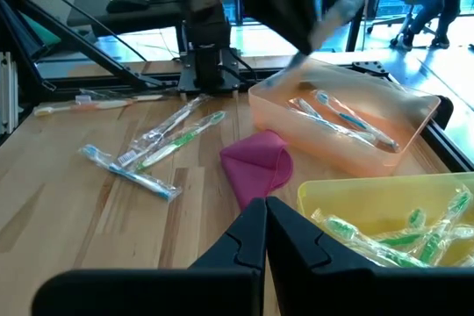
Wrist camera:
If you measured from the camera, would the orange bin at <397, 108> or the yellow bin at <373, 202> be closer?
The yellow bin.
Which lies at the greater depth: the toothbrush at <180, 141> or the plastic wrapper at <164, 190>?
The toothbrush.
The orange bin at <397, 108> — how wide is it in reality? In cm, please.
27.5 centimeters.
